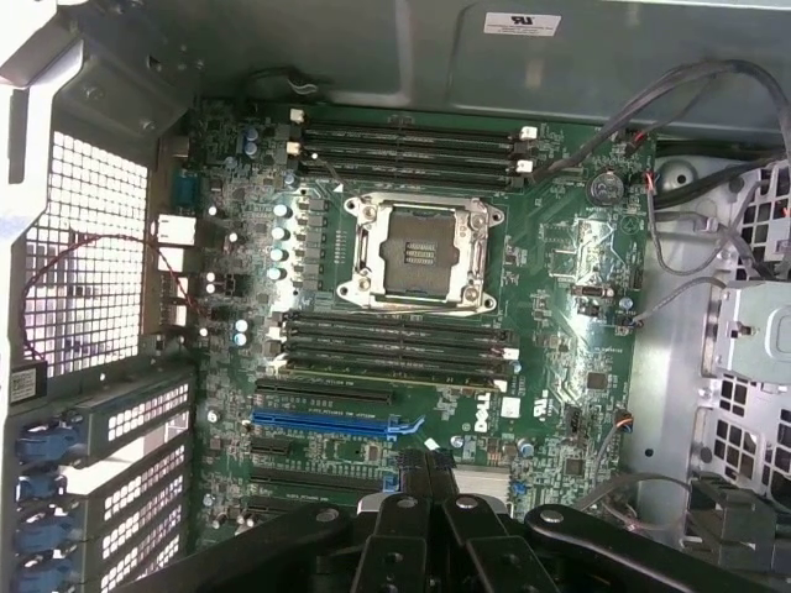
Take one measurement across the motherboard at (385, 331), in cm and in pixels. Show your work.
Physical span ≈ 28.6 cm
Opposite edges: (200, 323), (632, 343)
Span in the image = √((632 − 200)² + (343 − 323)²) = 432 px
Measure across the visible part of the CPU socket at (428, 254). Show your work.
Physical span ≈ 8.4 cm
Opposite edges: (355, 250), (484, 258)
Span in the image = √((484 − 355)² + (258 − 250)²) = 129 px
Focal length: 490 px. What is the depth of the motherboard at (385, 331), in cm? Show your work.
Depth = focal length × physical span ÷ span in the image = 490 × 28.6 ÷ 432 = 32.4 cm
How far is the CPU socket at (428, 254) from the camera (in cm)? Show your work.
Depth = focal length × physical span ÷ span in the image = 490 × 8.4 ÷ 129 = 31.9 cm
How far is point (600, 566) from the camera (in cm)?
8.9
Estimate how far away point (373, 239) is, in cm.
31.6
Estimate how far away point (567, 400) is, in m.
0.32
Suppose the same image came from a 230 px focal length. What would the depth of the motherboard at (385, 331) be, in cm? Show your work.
Depth = focal length × physical span ÷ span in the image = 230 × 28.6 ÷ 432 = 15.2 cm
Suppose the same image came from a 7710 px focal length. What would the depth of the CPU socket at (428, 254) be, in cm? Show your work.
Depth = focal length × physical span ÷ span in the image = 7710 × 8.4 ÷ 129 = 502.0 cm
